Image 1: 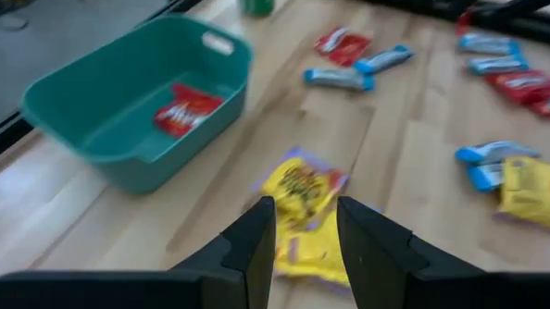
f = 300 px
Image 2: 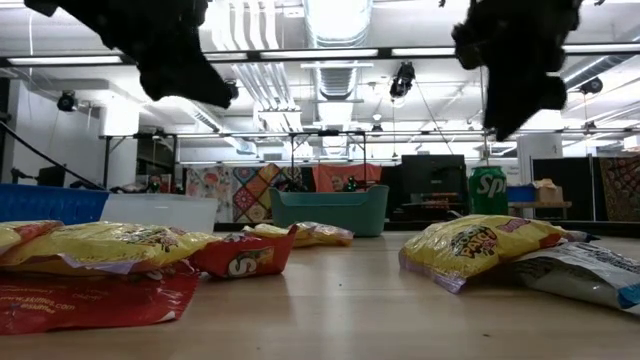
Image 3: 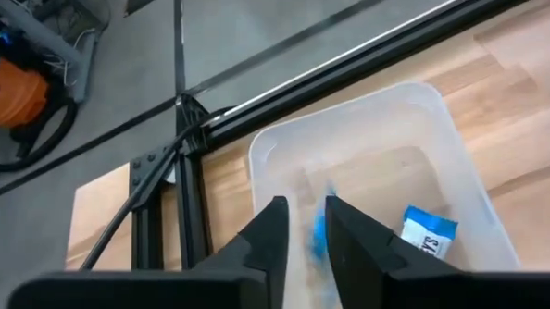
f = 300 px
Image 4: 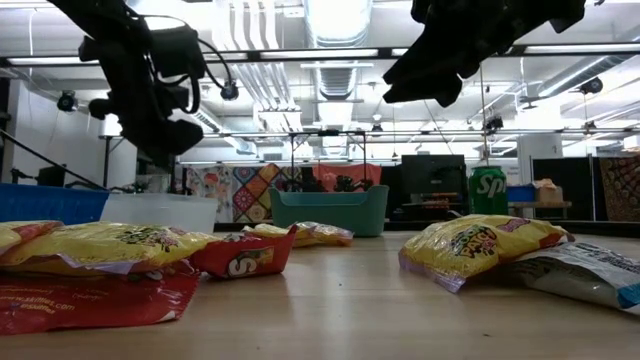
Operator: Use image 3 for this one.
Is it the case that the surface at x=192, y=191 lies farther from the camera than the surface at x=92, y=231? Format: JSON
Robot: {"estimate": false}
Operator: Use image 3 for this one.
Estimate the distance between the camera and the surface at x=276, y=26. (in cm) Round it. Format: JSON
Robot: {"estimate_cm": 170}
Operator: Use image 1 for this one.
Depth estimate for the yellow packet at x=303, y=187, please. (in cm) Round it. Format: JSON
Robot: {"estimate_cm": 29}
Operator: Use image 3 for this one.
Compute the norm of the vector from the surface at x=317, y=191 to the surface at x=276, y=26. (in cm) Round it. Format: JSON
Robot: {"estimate_cm": 164}
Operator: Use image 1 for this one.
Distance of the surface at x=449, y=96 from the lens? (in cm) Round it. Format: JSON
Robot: {"estimate_cm": 40}
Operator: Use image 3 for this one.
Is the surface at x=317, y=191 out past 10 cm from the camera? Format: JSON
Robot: {"estimate": true}
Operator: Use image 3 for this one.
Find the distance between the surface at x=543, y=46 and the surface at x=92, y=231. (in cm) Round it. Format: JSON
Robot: {"estimate_cm": 47}
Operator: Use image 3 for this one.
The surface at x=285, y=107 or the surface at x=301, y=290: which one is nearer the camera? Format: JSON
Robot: {"estimate": "surface at x=301, y=290"}
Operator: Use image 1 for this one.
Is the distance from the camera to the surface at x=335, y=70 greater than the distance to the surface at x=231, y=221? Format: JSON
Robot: {"estimate": true}
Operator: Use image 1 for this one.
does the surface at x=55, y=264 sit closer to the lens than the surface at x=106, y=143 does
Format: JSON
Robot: {"estimate": true}
